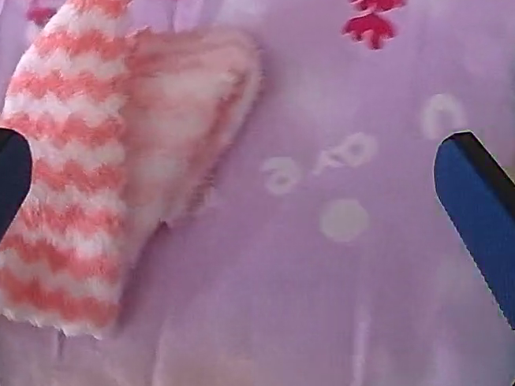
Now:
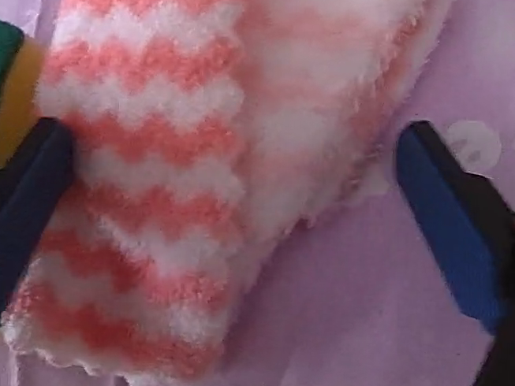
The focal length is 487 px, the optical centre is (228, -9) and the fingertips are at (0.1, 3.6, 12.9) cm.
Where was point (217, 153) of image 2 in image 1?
[110, 186]
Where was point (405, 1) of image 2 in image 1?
[221, 84]
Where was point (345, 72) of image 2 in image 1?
[183, 130]
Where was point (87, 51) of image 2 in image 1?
[29, 120]
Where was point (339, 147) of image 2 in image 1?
[182, 178]
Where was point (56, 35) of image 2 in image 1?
[5, 108]
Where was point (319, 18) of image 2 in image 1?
[167, 96]
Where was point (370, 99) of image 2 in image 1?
[201, 147]
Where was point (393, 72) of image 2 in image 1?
[218, 128]
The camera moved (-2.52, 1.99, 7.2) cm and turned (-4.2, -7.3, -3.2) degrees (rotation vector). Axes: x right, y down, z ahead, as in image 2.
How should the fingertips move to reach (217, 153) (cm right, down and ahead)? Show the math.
In image 1: (110, 186)
Lens distortion: too large to triangulate
Estimated depth ≈ 9.7 cm
Right of the camera ≈ -0.2 cm
Down from the camera ≈ 3.4 cm
Offset = (right, down, depth) - fingertips = (-0.2, 3.4, 9.7) - (0.1, 3.6, 12.9) = (-0.3, -0.2, -3.2) cm
If I closed now, would that point be between the fingertips? maybe
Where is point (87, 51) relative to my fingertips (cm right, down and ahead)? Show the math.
In image 1: (29, 120)
Lens distortion: too large to triangulate
Estimated depth ≈ 11.1 cm
Right of the camera = (x - centre x) * depth / focal length = (87 - 228) * 11.1 / 487 = -3.2 cm
Down from the camera = (y - centre y) * depth / focal length = (51 - (-9)) * 11.1 / 487 = 1.4 cm
Offset = (right, down, depth) - fingertips = (-3.2, 1.4, 11.1) - (0.1, 3.6, 12.9) = (-3.3, -2.2, -1.8) cm
If I closed now, would that point be between the fingertips? no
